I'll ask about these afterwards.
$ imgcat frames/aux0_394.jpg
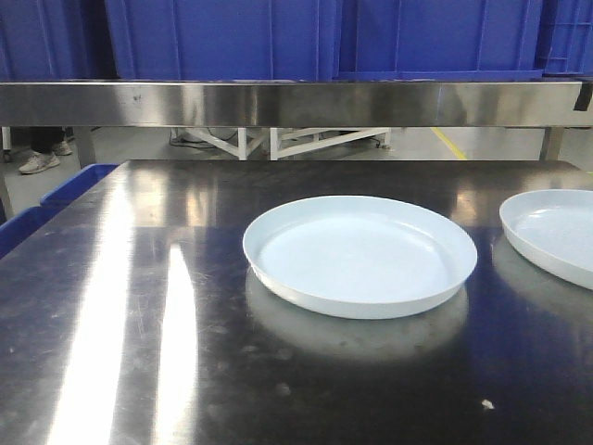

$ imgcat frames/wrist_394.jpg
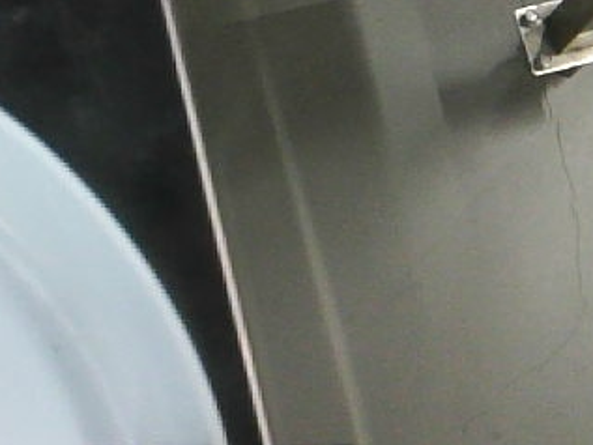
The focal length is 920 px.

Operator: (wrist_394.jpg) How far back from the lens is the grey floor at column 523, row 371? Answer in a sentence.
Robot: The grey floor at column 523, row 371 sits 972 millimetres from the camera.
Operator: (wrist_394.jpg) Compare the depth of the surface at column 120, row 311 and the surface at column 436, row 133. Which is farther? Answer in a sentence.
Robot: Comparing the surface at column 120, row 311 with the surface at column 436, row 133, the object at greater depth is the surface at column 436, row 133.
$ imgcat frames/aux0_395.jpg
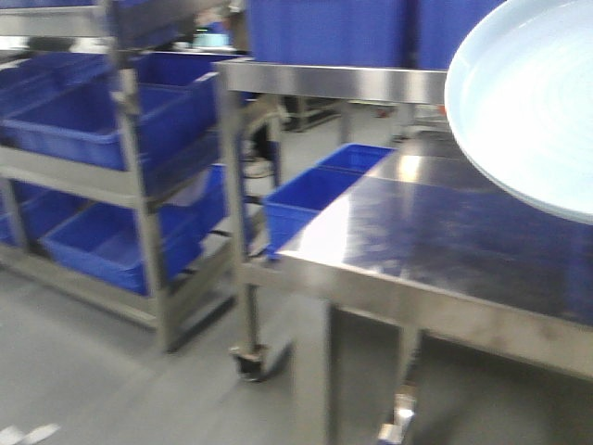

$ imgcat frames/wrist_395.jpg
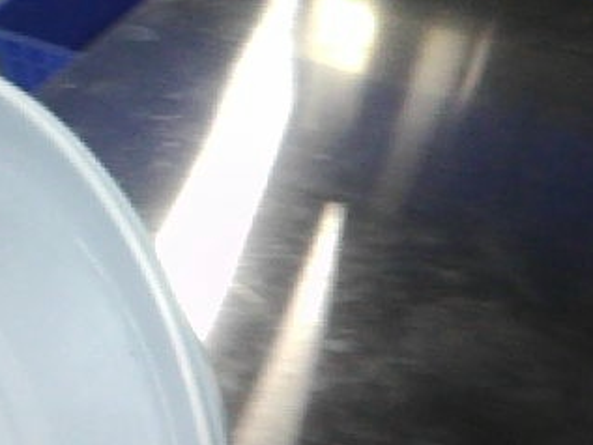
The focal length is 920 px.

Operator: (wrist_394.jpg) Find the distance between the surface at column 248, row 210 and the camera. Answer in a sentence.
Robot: The range from the camera to the surface at column 248, row 210 is 992 millimetres.
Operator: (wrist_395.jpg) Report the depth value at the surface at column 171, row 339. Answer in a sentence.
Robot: The camera depth at the surface at column 171, row 339 is 128 millimetres.
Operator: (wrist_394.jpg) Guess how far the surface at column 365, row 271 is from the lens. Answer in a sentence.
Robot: The z-distance from the camera to the surface at column 365, row 271 is 983 millimetres.
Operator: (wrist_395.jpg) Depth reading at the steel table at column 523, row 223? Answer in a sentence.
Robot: Measured from the camera, the steel table at column 523, row 223 is 477 millimetres away.
